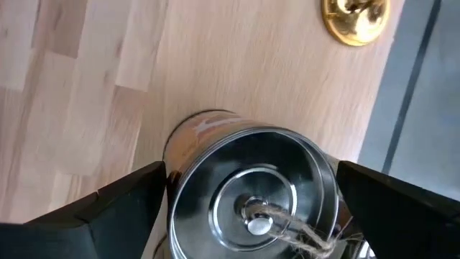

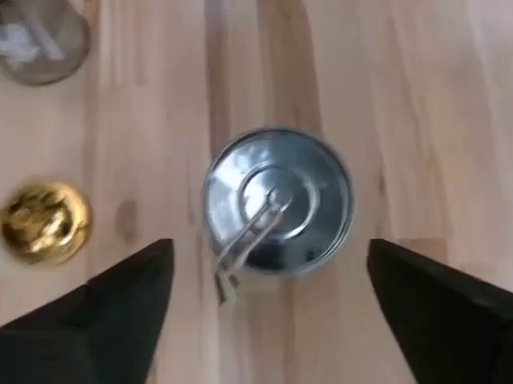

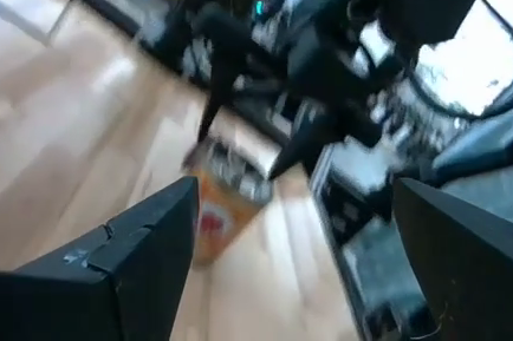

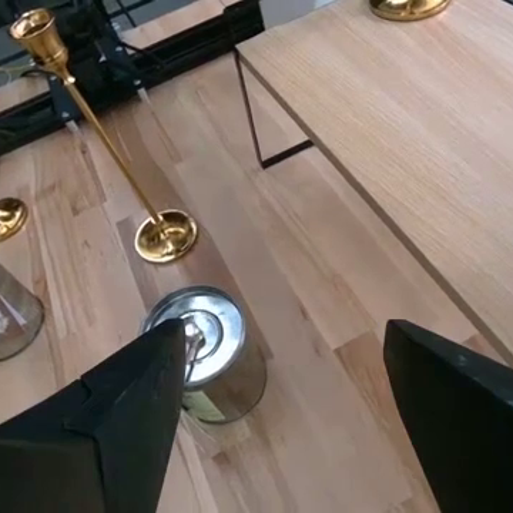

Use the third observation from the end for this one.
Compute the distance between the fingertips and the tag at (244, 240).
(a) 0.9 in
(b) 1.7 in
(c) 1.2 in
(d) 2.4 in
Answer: (d)
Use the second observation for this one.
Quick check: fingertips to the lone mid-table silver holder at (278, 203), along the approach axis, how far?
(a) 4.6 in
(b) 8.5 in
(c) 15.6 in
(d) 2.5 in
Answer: (d)
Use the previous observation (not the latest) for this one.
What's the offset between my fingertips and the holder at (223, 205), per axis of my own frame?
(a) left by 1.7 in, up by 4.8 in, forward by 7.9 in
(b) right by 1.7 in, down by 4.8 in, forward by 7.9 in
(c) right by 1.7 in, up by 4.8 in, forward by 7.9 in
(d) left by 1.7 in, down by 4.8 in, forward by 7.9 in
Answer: (d)
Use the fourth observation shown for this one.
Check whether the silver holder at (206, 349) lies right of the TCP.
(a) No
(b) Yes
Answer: (a)
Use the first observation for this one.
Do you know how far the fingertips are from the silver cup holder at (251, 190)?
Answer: 0.4 in
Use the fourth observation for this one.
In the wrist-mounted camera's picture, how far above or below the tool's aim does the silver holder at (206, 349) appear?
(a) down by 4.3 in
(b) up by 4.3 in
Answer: (a)
